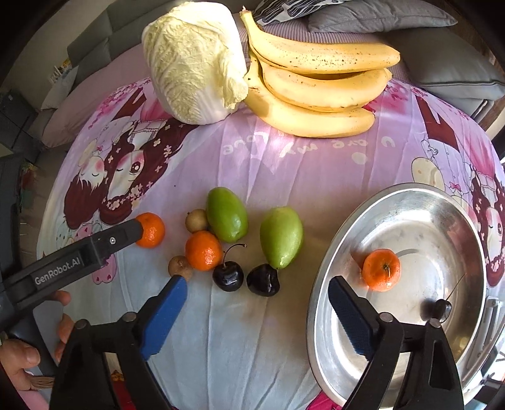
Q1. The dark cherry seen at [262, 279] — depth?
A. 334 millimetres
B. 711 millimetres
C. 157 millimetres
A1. C

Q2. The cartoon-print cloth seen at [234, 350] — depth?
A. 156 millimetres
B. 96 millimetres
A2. A

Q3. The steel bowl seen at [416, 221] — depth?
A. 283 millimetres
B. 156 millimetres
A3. B

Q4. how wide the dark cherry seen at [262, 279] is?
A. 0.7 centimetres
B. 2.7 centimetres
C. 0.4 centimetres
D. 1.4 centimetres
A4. B

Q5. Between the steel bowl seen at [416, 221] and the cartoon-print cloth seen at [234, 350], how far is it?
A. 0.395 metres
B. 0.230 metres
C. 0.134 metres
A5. B

